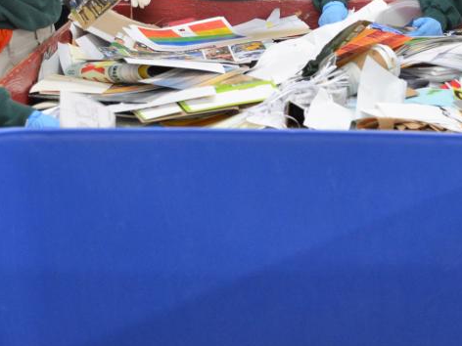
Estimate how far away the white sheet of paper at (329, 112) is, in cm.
183.2
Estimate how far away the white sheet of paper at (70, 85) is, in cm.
204.9
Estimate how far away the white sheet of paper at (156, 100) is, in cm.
192.9
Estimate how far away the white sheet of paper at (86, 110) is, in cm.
184.9
